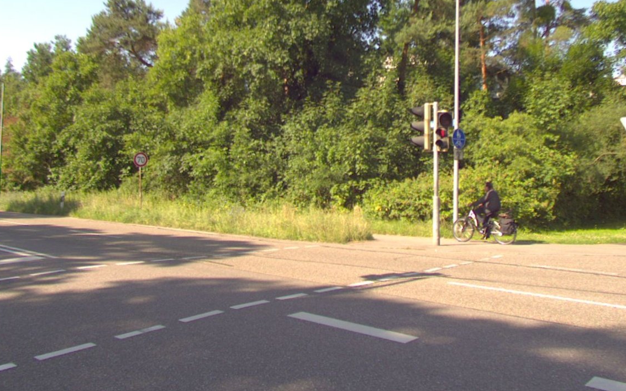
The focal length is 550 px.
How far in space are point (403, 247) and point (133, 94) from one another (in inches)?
1047

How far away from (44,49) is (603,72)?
62.4m

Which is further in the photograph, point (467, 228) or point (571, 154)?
point (571, 154)

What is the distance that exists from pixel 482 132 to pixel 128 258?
1566 centimetres

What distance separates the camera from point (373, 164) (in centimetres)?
2074

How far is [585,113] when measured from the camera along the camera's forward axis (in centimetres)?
2636

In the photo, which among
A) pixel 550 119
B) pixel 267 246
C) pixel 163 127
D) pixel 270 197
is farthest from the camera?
pixel 163 127

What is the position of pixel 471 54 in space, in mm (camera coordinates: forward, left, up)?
(34292, -9923, 8562)

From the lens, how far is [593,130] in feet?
73.1

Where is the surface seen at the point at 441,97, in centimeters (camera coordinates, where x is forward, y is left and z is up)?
(2492, -584, 434)

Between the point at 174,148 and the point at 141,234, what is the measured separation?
11592mm

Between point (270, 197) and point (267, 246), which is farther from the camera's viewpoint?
point (270, 197)

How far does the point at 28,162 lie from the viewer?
39763 millimetres

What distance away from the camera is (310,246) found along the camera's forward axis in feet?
45.4

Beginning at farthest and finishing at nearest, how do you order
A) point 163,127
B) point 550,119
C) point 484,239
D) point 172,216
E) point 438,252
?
point 163,127
point 550,119
point 172,216
point 484,239
point 438,252

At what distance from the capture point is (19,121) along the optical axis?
142 ft

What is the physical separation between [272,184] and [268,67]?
510cm

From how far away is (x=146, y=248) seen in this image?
487 inches

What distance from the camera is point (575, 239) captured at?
16.8 meters

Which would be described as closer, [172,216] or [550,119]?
[172,216]

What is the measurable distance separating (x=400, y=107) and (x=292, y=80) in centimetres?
652

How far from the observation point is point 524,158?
19417mm

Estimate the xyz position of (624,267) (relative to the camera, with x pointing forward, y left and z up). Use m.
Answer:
(10.58, -5.87, -1.30)
